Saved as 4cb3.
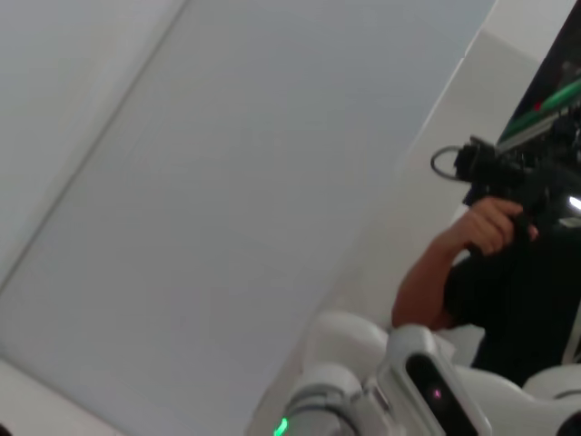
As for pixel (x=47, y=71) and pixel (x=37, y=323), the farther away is pixel (x=37, y=323).
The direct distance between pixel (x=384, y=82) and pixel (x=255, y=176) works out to 212 mm.
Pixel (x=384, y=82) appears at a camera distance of 734 mm.
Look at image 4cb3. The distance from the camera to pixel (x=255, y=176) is 727 mm.
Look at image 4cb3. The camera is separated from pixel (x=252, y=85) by 723 mm.
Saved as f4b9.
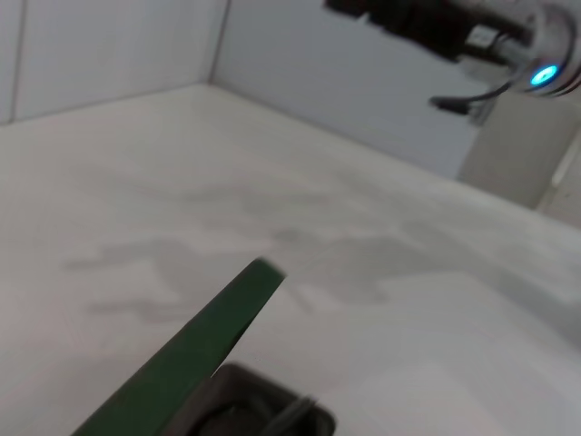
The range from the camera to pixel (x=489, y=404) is 340 mm.
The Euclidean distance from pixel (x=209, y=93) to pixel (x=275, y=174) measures 248 mm.
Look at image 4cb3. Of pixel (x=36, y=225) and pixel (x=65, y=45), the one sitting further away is pixel (x=36, y=225).
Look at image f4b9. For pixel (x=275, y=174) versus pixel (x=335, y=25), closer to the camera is pixel (x=275, y=174).
